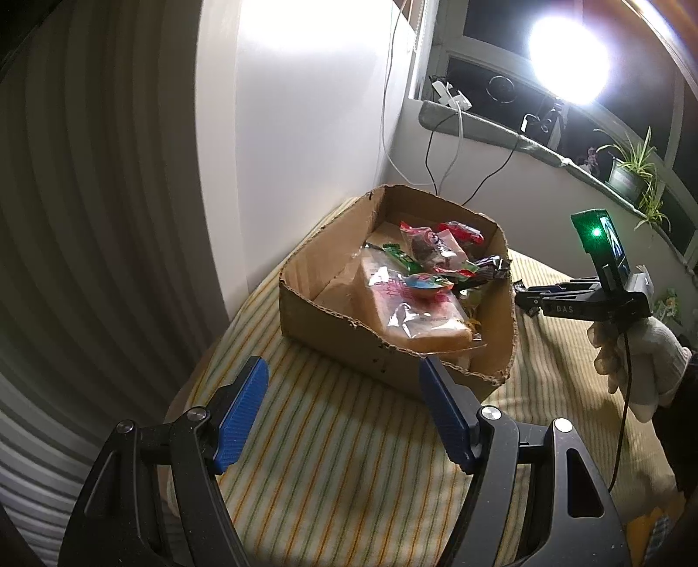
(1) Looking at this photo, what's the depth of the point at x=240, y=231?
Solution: 7.7 inches
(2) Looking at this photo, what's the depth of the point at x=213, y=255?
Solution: 6.8 inches
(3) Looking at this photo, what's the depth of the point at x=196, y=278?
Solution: 7.9 inches
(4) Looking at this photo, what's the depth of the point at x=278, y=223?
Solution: 10.4 inches
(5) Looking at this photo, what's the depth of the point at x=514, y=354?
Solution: 5.9 inches
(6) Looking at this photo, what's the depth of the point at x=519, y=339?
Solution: 9.6 inches
